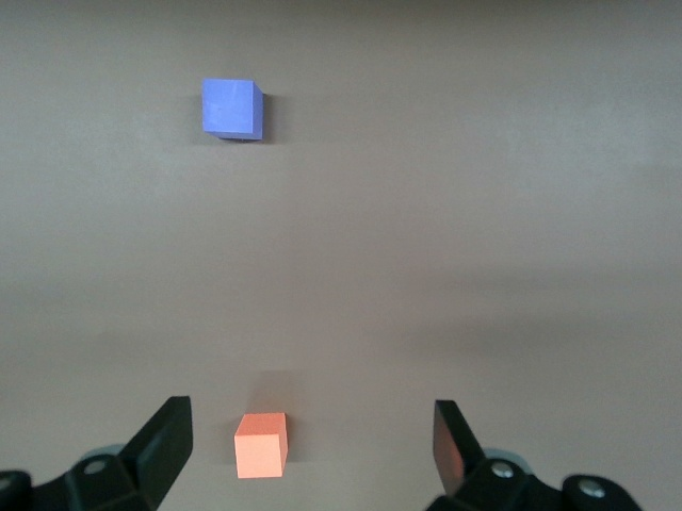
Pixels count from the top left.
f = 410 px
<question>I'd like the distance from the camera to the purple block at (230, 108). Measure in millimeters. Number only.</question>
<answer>480</answer>
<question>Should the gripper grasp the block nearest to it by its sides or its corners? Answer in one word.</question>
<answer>Sides</answer>
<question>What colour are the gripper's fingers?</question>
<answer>Mostly black</answer>
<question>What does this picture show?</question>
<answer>A blue block and an orange block sit on a plain grey surface, with two black gripper fingers at the bottom of the view.</answer>
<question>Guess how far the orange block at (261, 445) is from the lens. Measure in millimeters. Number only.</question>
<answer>550</answer>
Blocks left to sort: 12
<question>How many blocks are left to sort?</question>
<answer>12 blocks</answer>
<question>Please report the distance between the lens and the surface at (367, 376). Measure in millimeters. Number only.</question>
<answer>597</answer>
